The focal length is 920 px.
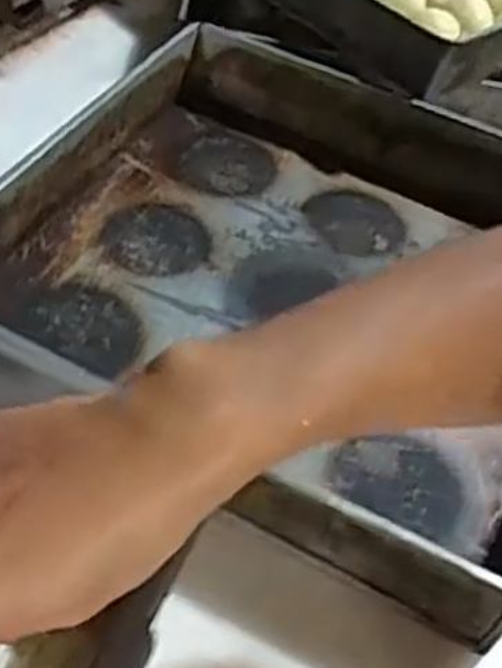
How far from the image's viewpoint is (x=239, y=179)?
2.532 ft

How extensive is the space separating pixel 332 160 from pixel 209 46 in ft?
0.49

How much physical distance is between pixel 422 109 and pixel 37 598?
0.58 meters

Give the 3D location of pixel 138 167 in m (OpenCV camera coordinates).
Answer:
(-0.095, -0.139, 0.765)

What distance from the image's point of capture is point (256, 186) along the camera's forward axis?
76.9 cm

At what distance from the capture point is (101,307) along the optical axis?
64.5 centimetres

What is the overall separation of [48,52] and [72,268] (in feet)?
0.95

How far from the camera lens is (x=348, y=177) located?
79.0 cm

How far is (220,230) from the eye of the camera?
0.73 m

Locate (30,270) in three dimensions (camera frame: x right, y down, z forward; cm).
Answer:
(-16.2, -4.7, 66.4)

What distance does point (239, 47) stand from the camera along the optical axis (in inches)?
31.81

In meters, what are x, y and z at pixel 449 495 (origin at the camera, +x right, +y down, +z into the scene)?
(0.122, 0.101, 0.585)

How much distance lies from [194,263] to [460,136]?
0.24 m

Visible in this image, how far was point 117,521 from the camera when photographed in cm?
28.9

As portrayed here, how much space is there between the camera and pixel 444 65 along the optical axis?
81.0 cm

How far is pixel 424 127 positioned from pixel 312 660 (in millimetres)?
447

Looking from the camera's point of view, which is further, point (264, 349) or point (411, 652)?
point (411, 652)

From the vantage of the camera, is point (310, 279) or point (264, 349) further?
point (310, 279)

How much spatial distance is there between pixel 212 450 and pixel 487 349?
109 mm

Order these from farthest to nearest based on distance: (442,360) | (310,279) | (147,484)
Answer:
(310,279), (442,360), (147,484)

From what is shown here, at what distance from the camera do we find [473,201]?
0.78m

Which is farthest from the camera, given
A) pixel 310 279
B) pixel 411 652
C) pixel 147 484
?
pixel 310 279
